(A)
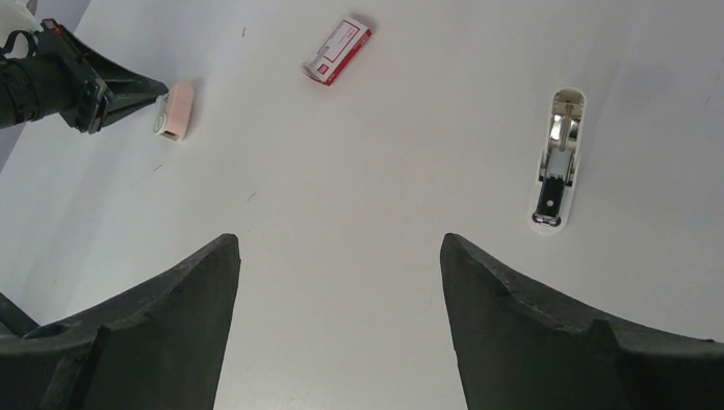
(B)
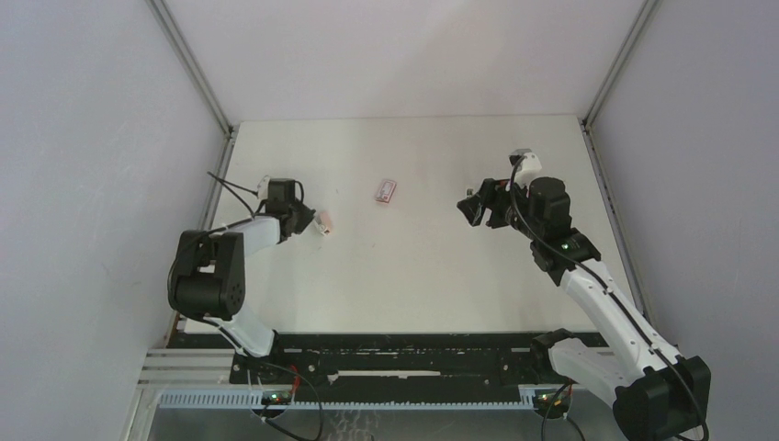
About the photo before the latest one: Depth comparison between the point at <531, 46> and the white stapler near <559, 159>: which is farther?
The point at <531, 46>
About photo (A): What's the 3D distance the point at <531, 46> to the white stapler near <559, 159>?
Around 11.3 cm
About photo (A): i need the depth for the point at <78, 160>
Around 56.8 cm
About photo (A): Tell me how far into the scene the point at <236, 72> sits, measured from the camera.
Around 49.8 cm
